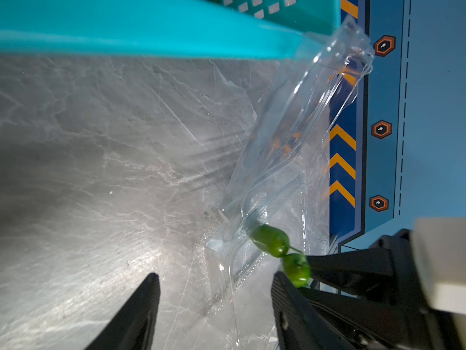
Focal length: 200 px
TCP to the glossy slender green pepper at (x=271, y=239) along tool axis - 7.9 centimetres.
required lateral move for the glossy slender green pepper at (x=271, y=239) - Right.
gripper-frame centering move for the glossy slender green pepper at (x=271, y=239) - 5.1 centimetres to the right and 5.2 centimetres down.
